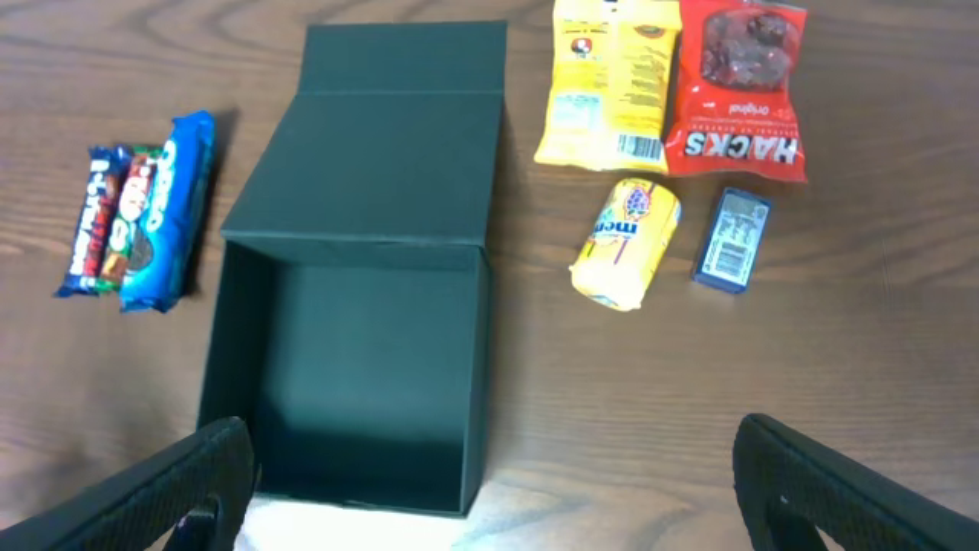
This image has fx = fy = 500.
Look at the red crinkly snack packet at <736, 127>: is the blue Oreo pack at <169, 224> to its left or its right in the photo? left
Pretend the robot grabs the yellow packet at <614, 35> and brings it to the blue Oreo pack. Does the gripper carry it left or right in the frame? left
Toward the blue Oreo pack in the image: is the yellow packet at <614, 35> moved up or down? down
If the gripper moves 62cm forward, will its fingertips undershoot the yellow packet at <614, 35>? no
